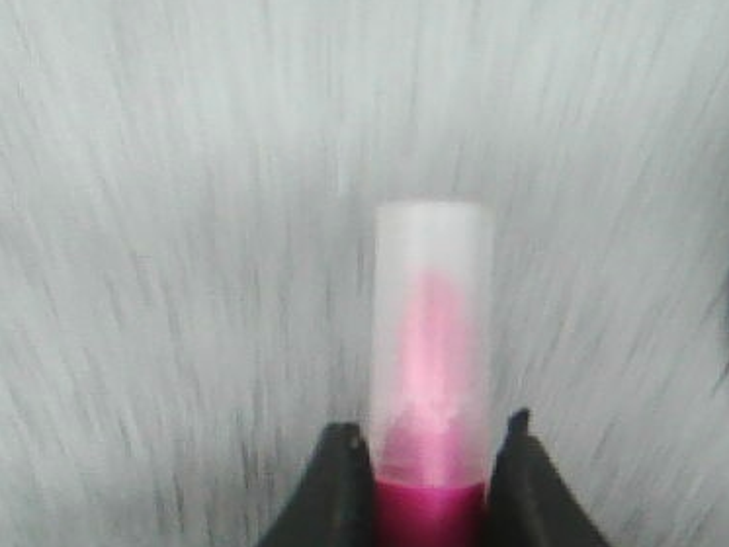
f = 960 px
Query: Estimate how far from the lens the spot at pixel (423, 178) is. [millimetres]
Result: Roughly 231 mm
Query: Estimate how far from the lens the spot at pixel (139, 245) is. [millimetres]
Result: Roughly 227 mm
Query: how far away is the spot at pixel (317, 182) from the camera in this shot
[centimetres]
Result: Roughly 23.1 cm
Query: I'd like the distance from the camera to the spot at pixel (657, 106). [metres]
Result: Roughly 0.236 m
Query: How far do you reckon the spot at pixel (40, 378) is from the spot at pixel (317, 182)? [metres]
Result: Roughly 0.075 m
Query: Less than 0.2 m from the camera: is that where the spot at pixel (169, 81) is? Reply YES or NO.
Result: NO
